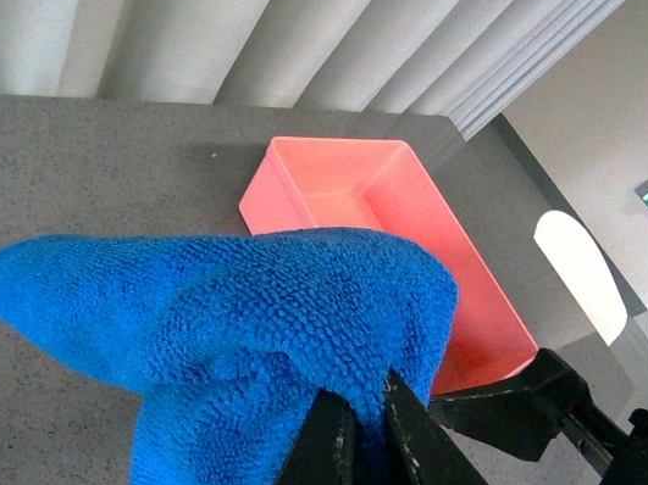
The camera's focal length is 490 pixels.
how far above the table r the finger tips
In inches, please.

approx. 12.3 inches

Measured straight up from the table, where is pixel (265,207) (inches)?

approx. 1.7 inches

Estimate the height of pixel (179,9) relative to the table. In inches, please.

approx. 4.9 inches

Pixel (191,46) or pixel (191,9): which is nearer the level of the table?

pixel (191,46)

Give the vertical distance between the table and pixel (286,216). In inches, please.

approx. 2.5 inches

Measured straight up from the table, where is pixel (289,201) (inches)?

approx. 3.1 inches

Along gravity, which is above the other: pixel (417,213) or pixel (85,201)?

pixel (417,213)

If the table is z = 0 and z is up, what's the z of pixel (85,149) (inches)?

approx. 0.0 inches

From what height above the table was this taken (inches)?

approx. 15.2 inches

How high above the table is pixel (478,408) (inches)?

approx. 9.3 inches

